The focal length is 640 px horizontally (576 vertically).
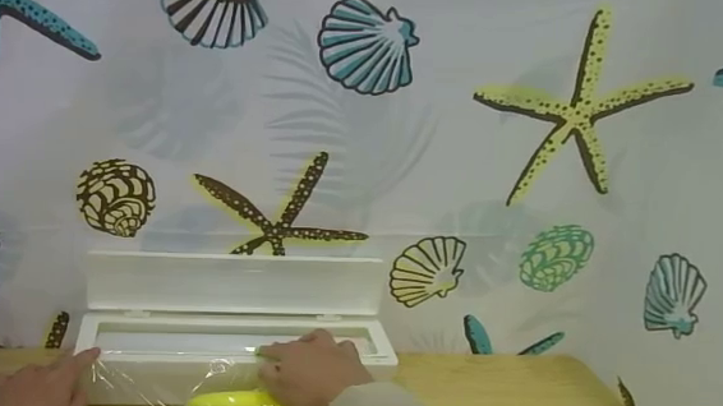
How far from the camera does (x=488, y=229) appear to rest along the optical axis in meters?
0.77

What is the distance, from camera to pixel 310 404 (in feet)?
1.73

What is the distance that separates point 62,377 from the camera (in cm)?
52.2

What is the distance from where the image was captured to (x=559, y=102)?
2.309 ft

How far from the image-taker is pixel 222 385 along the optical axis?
0.60 meters

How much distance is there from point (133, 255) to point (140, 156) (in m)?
0.12

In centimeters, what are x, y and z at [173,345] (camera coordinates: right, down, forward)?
(-20.5, 17.4, 67.7)

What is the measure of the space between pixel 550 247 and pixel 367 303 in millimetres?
222

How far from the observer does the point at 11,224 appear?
0.63m

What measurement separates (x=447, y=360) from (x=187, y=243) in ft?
1.24

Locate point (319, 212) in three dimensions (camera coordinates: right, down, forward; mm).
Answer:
(-45, 11, 699)

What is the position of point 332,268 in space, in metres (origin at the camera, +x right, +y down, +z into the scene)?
(-0.032, 0.083, 0.731)

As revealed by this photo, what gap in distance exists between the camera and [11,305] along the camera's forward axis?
66.5 centimetres

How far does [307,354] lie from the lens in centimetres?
57.4

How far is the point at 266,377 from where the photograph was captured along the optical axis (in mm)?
562
